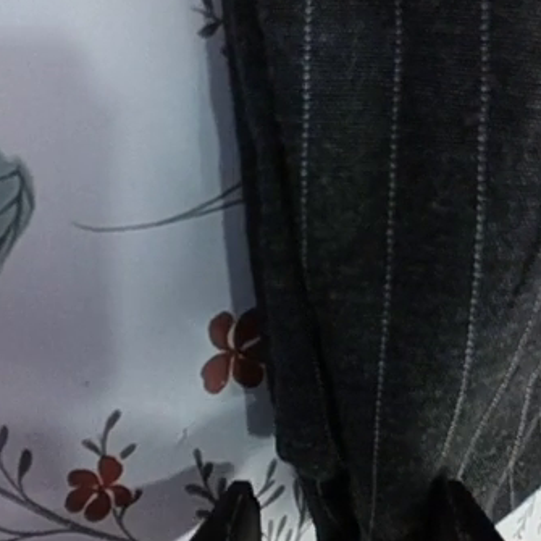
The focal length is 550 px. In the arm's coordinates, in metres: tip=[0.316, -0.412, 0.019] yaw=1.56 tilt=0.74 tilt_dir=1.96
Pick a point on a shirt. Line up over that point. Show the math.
Shirt: at (480, 168)
Where the gripper would land: (346, 503)
Offset right in the picture ≈ 0.007 m
Offset up in the picture ≈ 0.062 m
Picture right, in the arm's axes = (cos(yaw), sin(yaw)) = (cos(1.56), sin(1.56)) = (0.011, 1.000)
Picture up, in the arm's axes = (-sin(yaw), cos(yaw)) = (-1.000, 0.011)
Move = offset right × picture right + offset up × picture up = 0.007 × (0.011, 1.000) + 0.062 × (-1.000, 0.011) = (-0.062, 0.008) m
New position = tip + move = (0.316, -0.412) + (-0.062, 0.008) = (0.254, -0.404) m
Length of the move = √((-0.062)² + 0.008²) = 0.063 m
Already lined up (within 0.02 m)? 0.063 ≥ 0.02, so no
